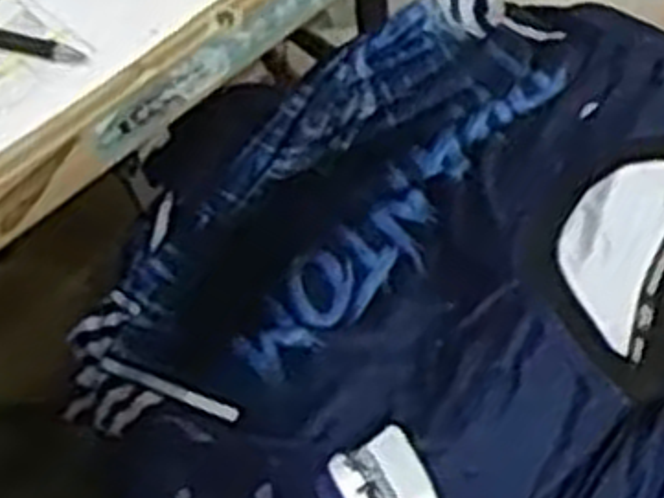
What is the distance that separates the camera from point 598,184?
804mm

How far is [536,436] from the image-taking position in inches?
28.78

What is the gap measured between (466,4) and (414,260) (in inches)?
11.41

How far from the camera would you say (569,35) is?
3.224 feet

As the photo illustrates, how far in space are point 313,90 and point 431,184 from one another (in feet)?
0.456

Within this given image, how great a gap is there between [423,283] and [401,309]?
0.072 ft

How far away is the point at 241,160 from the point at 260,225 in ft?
0.288

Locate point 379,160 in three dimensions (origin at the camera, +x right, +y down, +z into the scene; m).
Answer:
(0.033, -0.060, 0.900)

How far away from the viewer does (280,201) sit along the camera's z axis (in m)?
0.919

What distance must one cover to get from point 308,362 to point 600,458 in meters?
0.184

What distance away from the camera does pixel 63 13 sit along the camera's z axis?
2.352 ft

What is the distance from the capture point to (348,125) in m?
0.961

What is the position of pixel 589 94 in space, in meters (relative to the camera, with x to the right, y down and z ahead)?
(0.177, -0.106, 0.906)

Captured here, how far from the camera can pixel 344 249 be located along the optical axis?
0.857 m

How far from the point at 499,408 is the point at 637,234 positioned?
137 millimetres

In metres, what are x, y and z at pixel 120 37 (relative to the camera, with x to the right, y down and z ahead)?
(-0.107, -0.108, 0.689)

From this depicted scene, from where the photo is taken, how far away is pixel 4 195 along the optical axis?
2.186ft

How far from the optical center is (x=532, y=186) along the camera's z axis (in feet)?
2.748
